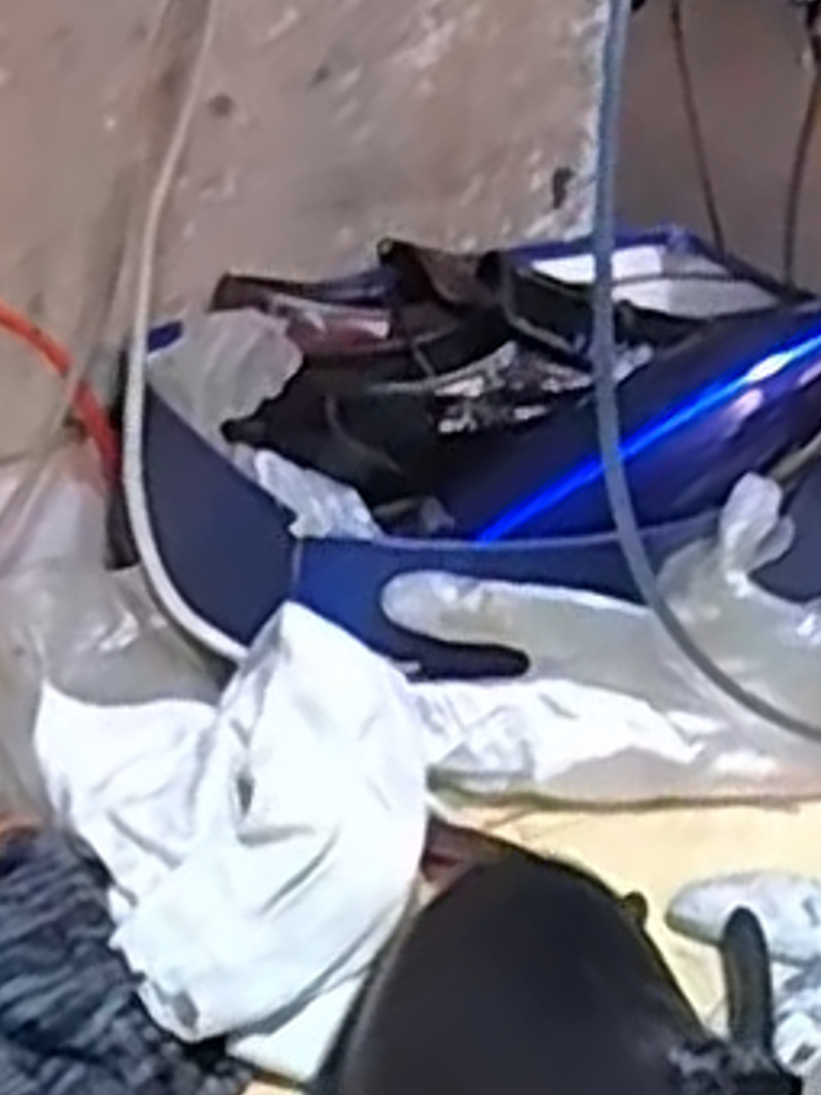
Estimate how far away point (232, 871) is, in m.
0.64
